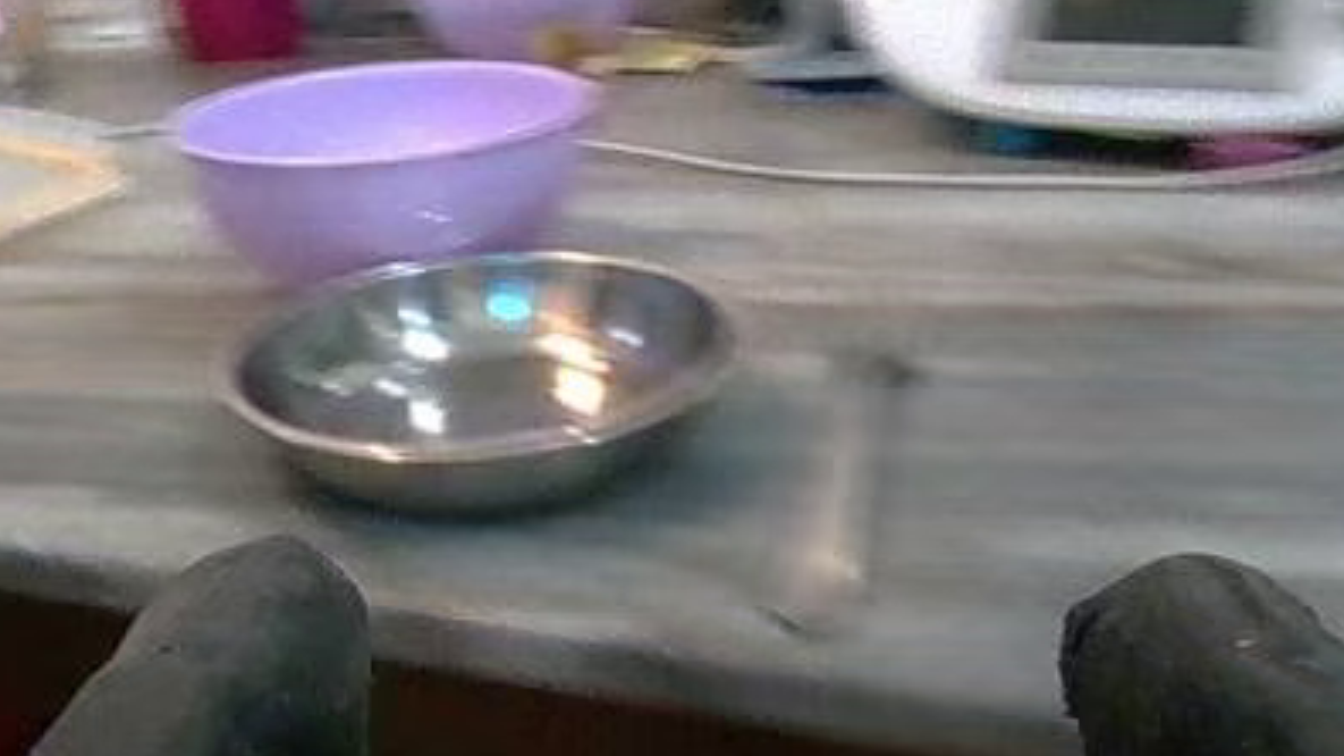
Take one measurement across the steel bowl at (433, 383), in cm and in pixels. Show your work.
Physical size ≈ 12.7 cm
Edges: (226, 383), (723, 383)
Apparent size = 723 − 226 = 497 px
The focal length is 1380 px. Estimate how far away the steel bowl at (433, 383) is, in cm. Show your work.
Depth = focal length × physical size / apparent size = 1380 × 12.7 / 497 = 35.3 cm
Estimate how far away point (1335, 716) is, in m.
0.073
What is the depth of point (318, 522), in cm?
33.4
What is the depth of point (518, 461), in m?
0.315
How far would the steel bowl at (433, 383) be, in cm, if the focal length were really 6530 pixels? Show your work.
Depth = focal length × physical size / apparent size = 6530 × 12.7 / 497 = 166.9 cm
